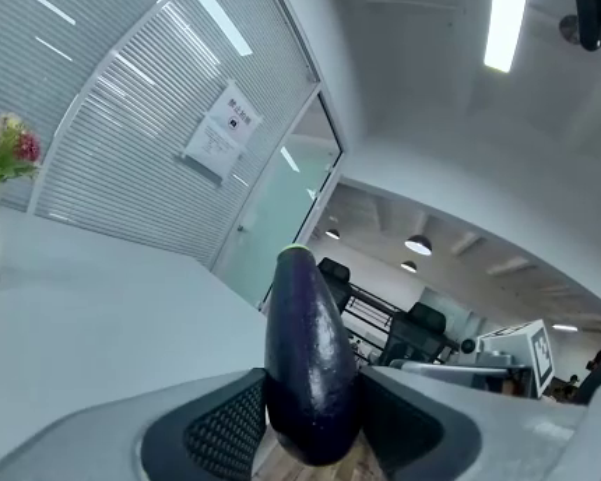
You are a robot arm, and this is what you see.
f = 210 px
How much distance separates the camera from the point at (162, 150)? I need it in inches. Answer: approx. 37.0 in
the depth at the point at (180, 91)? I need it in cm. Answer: approx. 88.4 cm
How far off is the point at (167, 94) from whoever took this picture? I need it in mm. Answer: approx. 839 mm
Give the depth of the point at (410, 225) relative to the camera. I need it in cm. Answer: approx. 477.3 cm
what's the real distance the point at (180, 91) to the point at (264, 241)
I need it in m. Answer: approx. 1.491 m
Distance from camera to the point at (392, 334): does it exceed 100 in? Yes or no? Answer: no
